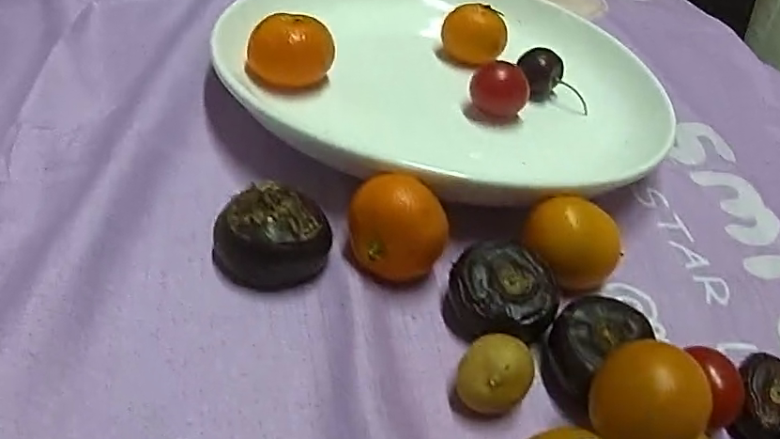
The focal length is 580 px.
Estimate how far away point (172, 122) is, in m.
0.258
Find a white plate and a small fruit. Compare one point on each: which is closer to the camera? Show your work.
White plate: at (390, 105), depth ≈ 28.9 cm
Small fruit: at (495, 376), depth ≈ 17.2 cm
Depths: 17.2 < 28.9
Closer to the camera: small fruit
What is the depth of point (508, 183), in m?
0.211
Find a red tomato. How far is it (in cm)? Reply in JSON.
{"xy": [719, 368], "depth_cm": 17.7}
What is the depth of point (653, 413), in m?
0.145
